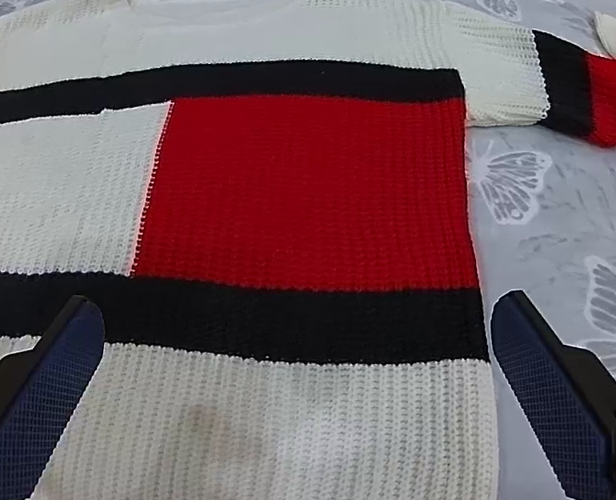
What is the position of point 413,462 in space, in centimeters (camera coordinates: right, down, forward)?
(5.6, 11.6, 24.5)

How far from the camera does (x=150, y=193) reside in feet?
1.08

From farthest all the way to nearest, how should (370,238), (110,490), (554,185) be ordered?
(554,185) → (370,238) → (110,490)

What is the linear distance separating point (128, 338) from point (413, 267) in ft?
0.57

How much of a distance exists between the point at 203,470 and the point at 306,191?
0.616 ft

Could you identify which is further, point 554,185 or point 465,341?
point 554,185

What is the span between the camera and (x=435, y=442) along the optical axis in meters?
0.25

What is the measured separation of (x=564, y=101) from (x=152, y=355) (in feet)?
1.22

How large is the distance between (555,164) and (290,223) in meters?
0.22

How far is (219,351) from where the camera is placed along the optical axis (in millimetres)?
273

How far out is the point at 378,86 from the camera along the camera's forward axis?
1.267 ft

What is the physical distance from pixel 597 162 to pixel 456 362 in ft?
0.73

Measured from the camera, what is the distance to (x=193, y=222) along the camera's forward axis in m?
0.32

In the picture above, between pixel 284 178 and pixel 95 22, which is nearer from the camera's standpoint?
pixel 284 178

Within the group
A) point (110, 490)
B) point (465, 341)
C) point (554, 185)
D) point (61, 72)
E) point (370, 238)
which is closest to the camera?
point (110, 490)

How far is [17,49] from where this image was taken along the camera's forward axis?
0.43m

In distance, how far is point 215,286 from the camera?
294 millimetres

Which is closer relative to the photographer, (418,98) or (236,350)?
(236,350)

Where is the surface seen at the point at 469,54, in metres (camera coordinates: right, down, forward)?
(0.150, -0.174, 0.412)

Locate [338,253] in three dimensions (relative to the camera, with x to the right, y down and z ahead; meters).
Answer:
(0.018, 0.002, 0.305)

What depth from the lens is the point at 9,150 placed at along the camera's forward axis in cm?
35.7

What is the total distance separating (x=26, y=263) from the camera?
29.8cm

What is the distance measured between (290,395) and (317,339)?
35 mm
